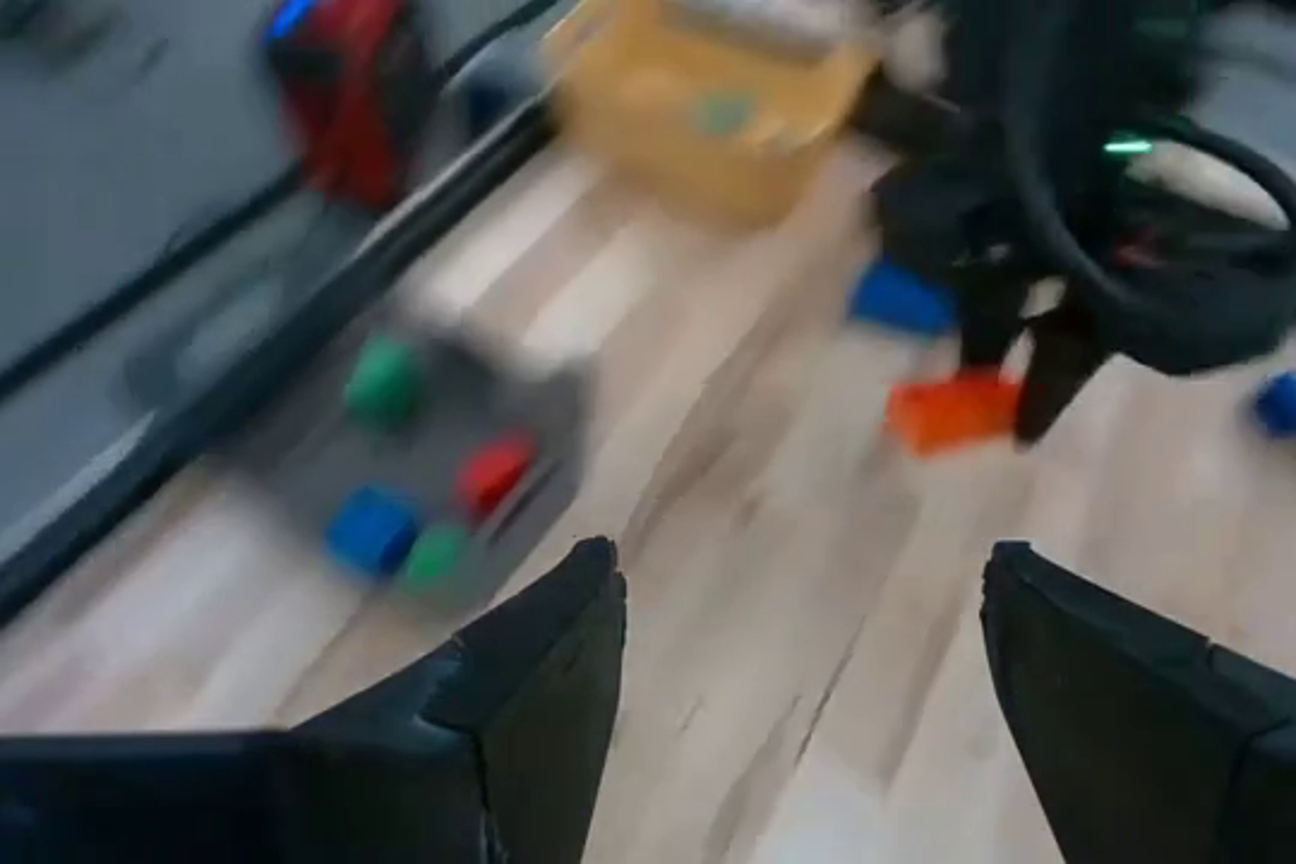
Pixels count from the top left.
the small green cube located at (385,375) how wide I'd say 3.7 cm.
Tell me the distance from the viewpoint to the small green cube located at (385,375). I'd estimate 42.2 cm.
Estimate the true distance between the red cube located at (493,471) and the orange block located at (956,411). About 23.4 cm, straight-line.
